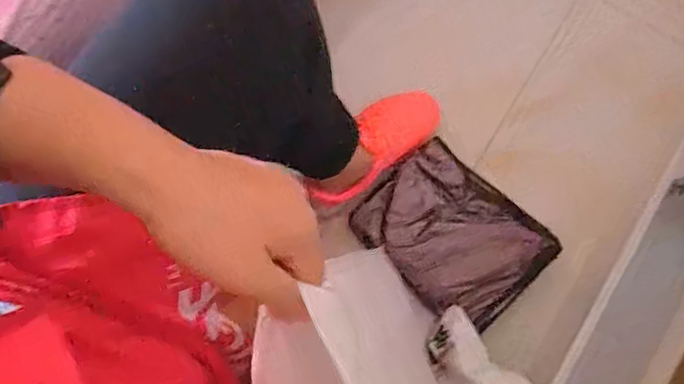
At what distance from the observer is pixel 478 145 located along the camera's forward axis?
829mm

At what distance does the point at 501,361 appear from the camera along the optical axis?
0.715 meters

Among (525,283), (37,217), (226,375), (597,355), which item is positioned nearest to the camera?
(37,217)

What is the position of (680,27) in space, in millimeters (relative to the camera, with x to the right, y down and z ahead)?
(488, -238, 800)

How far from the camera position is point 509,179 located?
798 mm

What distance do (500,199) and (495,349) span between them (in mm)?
204

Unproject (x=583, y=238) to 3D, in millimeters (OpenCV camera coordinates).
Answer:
(321, 61, 737)

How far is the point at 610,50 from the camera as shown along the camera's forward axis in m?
0.819

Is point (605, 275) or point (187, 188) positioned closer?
point (187, 188)

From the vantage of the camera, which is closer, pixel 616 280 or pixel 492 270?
pixel 616 280

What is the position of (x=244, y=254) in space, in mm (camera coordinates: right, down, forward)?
(-51, 33, 288)

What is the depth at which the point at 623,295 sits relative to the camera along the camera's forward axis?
67.5cm

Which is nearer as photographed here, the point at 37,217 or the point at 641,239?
the point at 37,217

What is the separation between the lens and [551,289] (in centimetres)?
73.0

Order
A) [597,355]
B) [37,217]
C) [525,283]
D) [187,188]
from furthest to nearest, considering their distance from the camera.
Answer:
[525,283], [597,355], [37,217], [187,188]

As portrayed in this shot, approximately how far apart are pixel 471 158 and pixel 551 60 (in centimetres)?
19.1

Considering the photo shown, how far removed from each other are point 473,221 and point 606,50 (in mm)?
332

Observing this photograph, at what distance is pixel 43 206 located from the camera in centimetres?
37.5

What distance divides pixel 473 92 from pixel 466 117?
0.042 metres

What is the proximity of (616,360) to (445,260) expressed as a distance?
23.5 cm

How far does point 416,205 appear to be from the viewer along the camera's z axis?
2.535ft

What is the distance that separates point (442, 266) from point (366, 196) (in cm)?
14.4

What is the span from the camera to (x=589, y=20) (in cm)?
83.7
